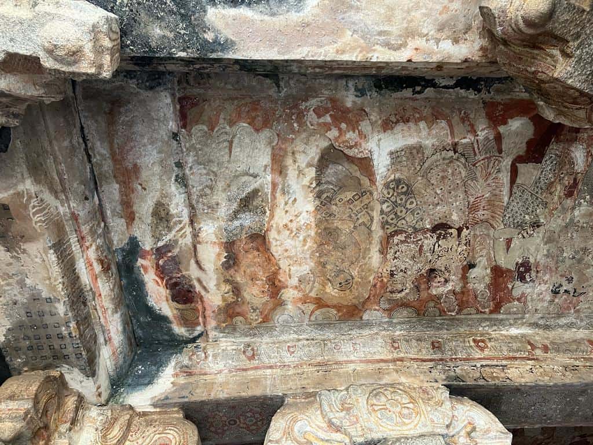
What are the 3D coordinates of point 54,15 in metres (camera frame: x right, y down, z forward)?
(-0.78, -0.67, 1.19)

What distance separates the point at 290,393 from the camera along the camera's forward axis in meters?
2.40

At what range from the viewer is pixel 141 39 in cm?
142

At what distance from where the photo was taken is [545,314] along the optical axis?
2693 millimetres

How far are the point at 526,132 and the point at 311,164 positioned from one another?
1.30 m

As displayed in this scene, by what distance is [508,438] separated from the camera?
6.51 ft

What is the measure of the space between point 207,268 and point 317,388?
109cm

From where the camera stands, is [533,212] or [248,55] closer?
[248,55]

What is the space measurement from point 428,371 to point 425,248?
0.86 m

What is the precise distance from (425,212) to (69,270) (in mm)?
2135

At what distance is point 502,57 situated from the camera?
145 cm

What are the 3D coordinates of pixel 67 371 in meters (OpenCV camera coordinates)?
(-1.36, 0.88, 2.19)

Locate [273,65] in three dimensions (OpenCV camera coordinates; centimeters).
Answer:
(-10, -70, 163)

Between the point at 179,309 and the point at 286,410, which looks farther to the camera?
the point at 179,309

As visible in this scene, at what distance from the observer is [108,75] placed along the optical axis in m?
1.29

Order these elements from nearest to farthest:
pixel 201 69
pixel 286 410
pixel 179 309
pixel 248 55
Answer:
pixel 248 55
pixel 201 69
pixel 286 410
pixel 179 309

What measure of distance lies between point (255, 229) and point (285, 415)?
1098 millimetres

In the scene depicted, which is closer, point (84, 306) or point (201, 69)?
point (201, 69)

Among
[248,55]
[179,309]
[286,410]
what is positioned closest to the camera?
[248,55]

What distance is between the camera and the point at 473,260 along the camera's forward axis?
2521 millimetres

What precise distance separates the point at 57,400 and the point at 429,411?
2.02 metres

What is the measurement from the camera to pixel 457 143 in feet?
7.22

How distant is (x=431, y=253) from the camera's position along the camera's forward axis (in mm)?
2488
